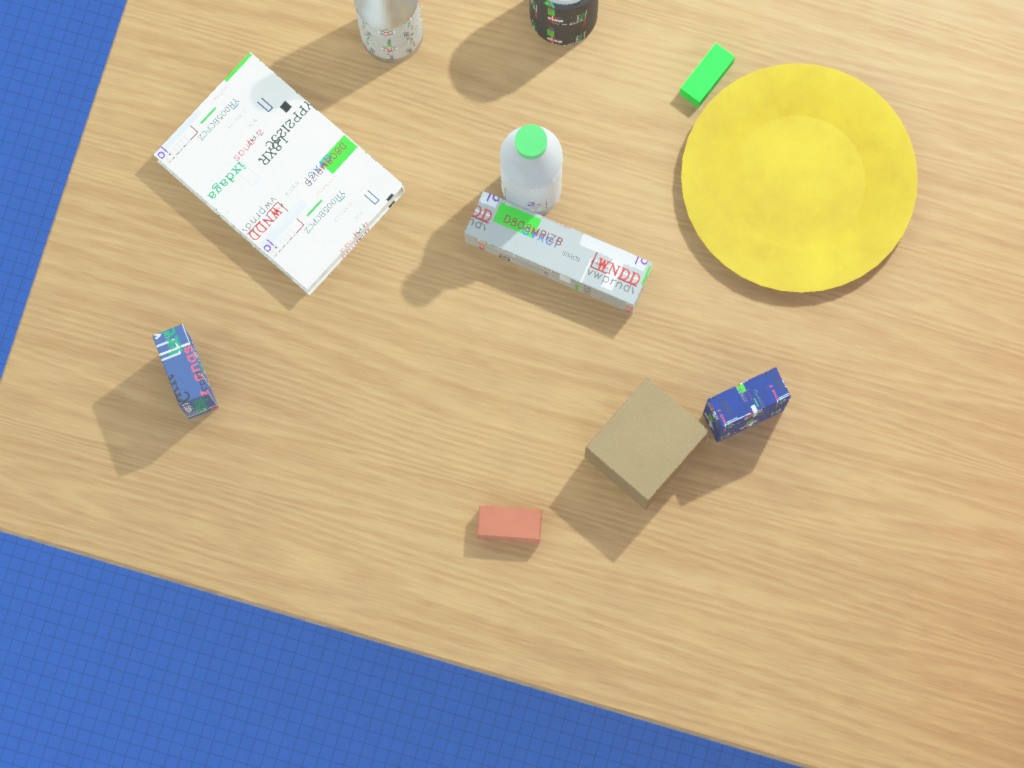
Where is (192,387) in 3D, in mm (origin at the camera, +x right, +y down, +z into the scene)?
(-299, 3, 2592)

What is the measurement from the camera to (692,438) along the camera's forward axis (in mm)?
2593

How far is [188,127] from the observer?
2692 mm

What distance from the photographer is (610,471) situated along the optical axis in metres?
2.605

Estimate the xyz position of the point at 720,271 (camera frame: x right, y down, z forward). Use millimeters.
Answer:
(202, -109, 2688)

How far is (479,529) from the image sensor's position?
2.620 metres

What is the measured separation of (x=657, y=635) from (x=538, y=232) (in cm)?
40.1

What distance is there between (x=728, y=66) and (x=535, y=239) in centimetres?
26.1

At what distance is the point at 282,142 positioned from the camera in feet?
8.821

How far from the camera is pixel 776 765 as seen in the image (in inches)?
127.35

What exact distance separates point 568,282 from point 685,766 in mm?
800

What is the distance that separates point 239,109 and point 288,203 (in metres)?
0.106

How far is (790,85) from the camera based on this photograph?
2708 mm

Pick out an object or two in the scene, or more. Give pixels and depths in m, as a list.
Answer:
- box (646, 443): 2.592 m

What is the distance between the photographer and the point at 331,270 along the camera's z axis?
105.95 inches
